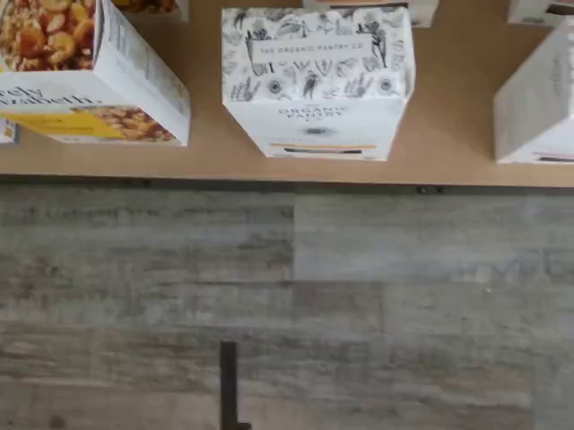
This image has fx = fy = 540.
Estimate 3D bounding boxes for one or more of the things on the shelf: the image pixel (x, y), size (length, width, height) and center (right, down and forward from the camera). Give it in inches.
white patterned box: [339, 83]; [4.8, 2.5, 7.6]; [1.1, -3.5, 17.2] in

